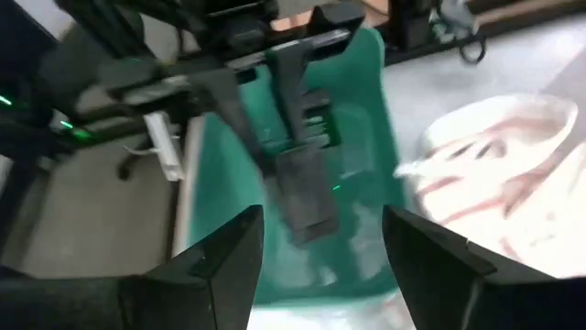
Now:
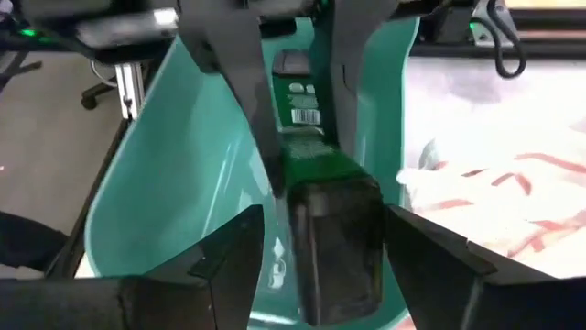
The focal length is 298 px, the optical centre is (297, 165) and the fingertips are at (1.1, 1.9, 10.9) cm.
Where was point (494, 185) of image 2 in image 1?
[476, 158]
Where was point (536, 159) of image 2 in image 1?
[505, 126]
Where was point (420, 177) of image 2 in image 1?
[417, 166]
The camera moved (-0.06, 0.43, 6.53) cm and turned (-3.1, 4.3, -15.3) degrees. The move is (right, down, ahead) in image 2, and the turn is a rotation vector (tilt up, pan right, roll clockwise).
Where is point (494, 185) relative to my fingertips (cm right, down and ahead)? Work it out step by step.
Match in image 1: (476, 158)
Lens distortion: small
Without the rotation = (476, 158) rotated by (3.1, -4.3, 15.3) degrees = (445, 185)
Disparity in x = 445 - 494 = -49 px
Pixels from centre = 445 - 297 = 148 px
Depth = (focal length × move right - pixels from centre × move ahead) / disparity = (298 × (-0.06) - 148 × 6.53) / (-49) = (-17.88 - 966.44) / (-49) = -984.32 / (-49) = 20.1 cm
Right of the camera = (x - centre x) × depth / focal length = (494 - 297) × 20.1 / 298 = 13.3 cm
Down from the camera = (y - centre y) × depth / focal length = (185 - 165) × 20.1 / 298 = 1.3 cm
From the fingertips = (right, down, depth) - fingertips = (13.3, 1.3, 20.1) - (1.1, 1.9, 10.9) = (12.2, -0.6, 9.2) cm
Between the fingers? no
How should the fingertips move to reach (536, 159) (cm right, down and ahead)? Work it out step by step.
Match in image 1: (505, 126)
Lens distortion: small
Without the rotation = (505, 126) rotated by (3.1, -4.3, 15.3) degrees = (479, 163)
Disparity in x = 479 - 536 = -57 px
Pixels from centre = 479 - 297 = 182 px
Depth = (focal length × move right - pixels from centre × move ahead) / disparity = (298 × (-0.06) - 182 × 6.53) / (-57) = (-17.88 - 1188.46) / (-57) = -1206.34 / (-57) = 21.2 cm
Right of the camera ≈ 17.2 cm
Down from the camera ≈ -0.5 cm
From the fingertips = (right, down, depth) - fingertips = (17.2, -0.5, 21.2) - (1.1, 1.9, 10.9) = (16.1, -2.4, 10.3) cm
Between the fingers? no
